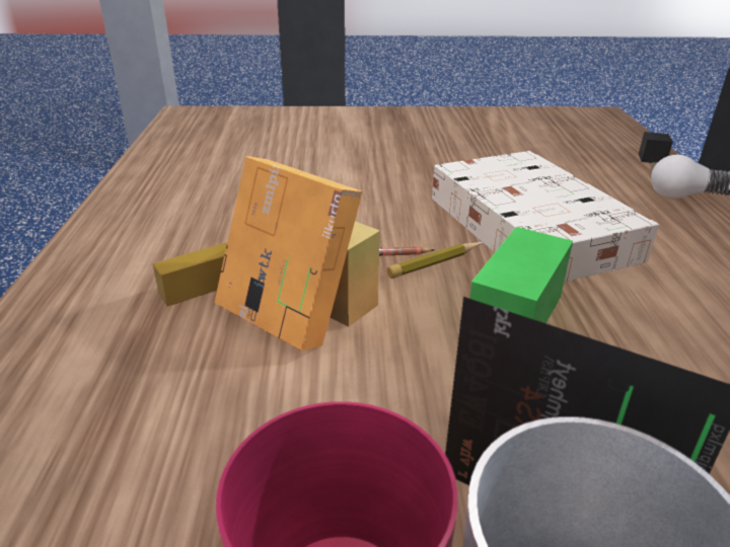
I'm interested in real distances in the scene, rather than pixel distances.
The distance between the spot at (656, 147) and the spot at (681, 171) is 4.8 inches.
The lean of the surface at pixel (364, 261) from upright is 0°.
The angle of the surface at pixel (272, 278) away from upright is 23°.
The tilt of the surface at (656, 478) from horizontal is 88°.
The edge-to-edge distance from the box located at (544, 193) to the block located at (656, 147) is 6.8 inches.
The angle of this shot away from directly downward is 58°.
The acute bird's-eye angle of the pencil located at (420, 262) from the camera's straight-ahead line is 58°.
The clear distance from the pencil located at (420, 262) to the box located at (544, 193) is 0.2 inches.
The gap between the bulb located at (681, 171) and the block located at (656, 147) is 3.1 inches.
